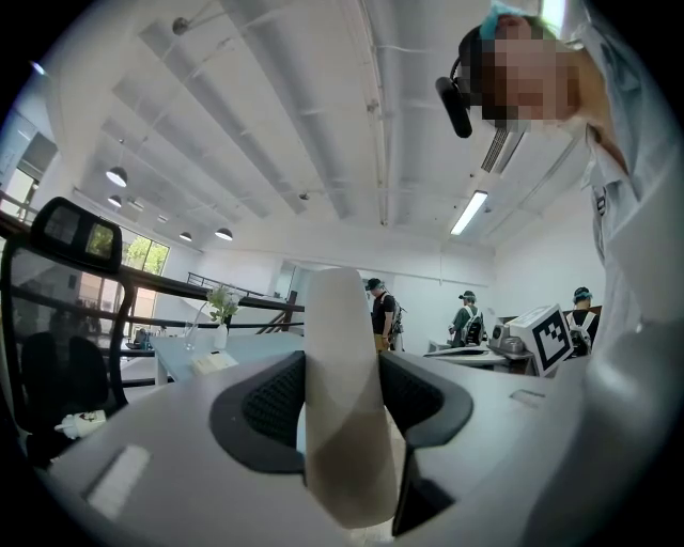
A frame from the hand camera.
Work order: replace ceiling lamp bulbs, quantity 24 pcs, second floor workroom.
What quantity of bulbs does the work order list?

24 pcs

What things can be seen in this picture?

People, tables, an office chair, a vase of flowers, ceiling lights, a box with a black-and-white marker

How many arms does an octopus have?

An octopus has eight arms.

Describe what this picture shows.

A fisheye view of a bright, white-walled room with tables and an office chair, where a person leans in close and others wearing caps stand in the background.

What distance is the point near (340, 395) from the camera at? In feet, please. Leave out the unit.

0.3

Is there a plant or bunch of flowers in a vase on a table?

Yes, there is.

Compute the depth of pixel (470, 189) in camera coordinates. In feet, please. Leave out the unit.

7.3

